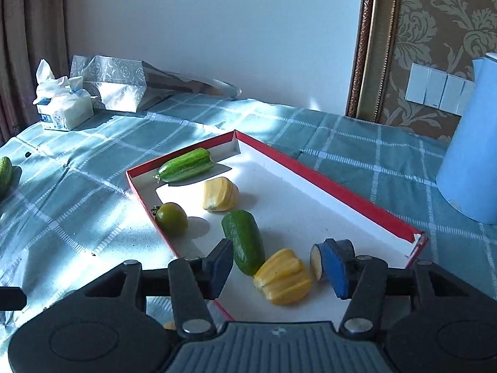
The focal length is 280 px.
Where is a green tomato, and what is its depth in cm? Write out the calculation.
Pixel: (172, 219)
Opposite edges: (163, 203), (179, 235)
Size in pixels = sqrt((179 - 163)**2 + (235 - 203)**2) = 36 px
True size ~ 3.8 cm
Depth = focal length * true size / size in pixels = 280 * 3.8 / 36 = 29.6 cm
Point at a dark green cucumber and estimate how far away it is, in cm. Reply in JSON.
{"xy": [243, 240], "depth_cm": 25.1}
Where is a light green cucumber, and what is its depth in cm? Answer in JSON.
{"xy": [187, 164], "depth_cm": 35.4}
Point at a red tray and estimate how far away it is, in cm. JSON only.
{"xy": [328, 188], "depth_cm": 33.1}
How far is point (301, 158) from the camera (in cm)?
43.2
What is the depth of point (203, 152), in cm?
36.7
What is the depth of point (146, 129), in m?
0.49
